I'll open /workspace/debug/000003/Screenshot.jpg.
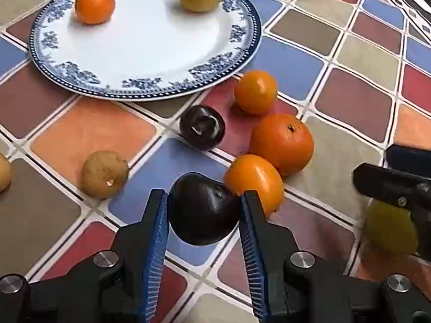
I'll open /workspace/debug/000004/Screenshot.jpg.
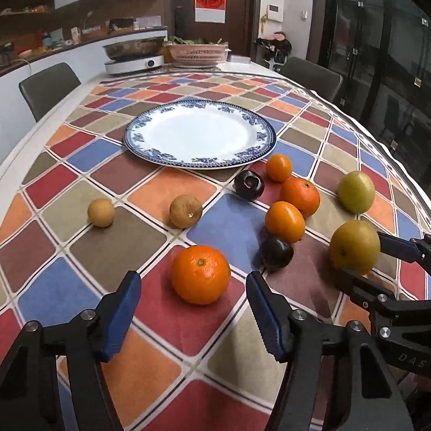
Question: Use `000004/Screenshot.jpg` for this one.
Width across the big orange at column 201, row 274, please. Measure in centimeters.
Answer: 3.9

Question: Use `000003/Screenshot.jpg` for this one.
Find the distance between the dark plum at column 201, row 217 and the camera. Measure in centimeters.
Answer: 10.9

